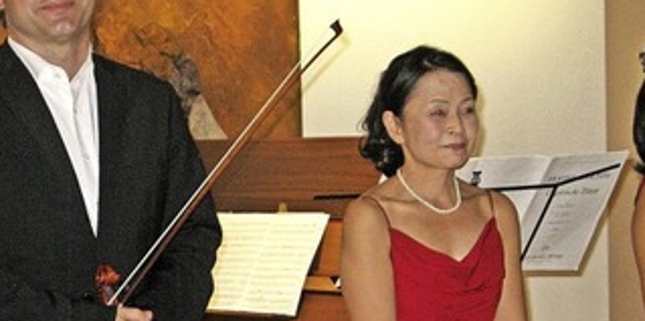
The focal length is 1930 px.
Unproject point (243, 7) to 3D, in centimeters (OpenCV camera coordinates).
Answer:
(-25, -48, 608)

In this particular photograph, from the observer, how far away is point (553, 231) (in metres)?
4.34

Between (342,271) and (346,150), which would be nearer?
(342,271)

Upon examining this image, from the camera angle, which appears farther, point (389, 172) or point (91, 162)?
point (389, 172)

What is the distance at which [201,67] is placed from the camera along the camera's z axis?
6000 millimetres

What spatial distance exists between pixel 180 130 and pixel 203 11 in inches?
126

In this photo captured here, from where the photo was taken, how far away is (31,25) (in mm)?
2674

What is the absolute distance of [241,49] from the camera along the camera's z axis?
6080 millimetres

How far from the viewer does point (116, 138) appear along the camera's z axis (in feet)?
8.88

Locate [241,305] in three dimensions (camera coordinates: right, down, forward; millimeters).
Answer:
(-204, 366, 4859)

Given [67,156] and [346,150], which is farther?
[346,150]

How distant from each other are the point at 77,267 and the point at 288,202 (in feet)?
8.04

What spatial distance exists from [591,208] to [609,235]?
3.24m

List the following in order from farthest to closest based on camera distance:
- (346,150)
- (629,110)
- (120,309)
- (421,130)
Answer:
1. (629,110)
2. (346,150)
3. (421,130)
4. (120,309)

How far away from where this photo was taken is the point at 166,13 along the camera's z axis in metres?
5.93

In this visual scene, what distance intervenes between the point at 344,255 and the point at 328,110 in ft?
9.87

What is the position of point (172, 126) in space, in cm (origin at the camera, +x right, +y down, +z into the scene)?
(-22, -5, 280)

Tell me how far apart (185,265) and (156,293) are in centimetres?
7

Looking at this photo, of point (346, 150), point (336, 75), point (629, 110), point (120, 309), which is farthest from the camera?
point (629, 110)

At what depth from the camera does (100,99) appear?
8.92ft

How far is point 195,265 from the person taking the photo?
8.97ft

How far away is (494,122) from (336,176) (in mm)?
1821

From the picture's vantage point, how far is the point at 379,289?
328cm
